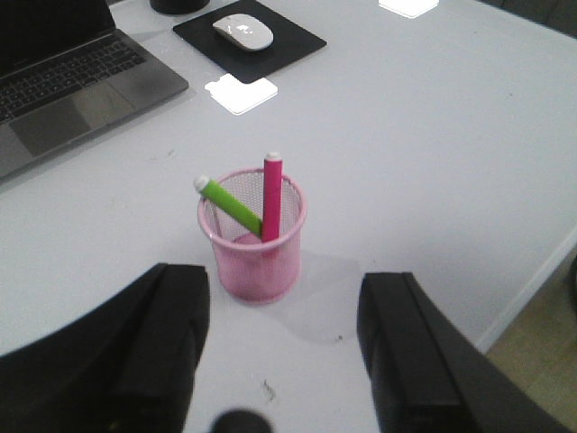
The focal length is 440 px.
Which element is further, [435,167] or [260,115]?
[260,115]

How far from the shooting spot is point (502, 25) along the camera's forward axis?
717 millimetres

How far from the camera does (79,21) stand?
0.673m

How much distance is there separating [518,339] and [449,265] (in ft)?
3.064

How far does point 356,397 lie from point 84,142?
0.434m

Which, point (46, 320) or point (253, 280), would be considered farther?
point (46, 320)

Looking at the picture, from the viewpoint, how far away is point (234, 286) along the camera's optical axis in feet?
1.301

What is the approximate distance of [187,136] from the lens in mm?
562

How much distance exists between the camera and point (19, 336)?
39.7 cm

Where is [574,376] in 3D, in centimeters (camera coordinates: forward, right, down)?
(112.2, 72.2, 45.5)

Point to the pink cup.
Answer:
(253, 239)

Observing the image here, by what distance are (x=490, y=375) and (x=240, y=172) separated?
0.323 metres

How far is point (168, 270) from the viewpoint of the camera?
0.111 metres

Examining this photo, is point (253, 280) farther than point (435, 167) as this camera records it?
No

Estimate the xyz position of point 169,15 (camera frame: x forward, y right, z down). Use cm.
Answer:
(76.1, -20.5, -30.9)

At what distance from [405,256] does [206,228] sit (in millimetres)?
209

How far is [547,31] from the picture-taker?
2.318 feet

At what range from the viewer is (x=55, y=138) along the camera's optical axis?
0.549 metres
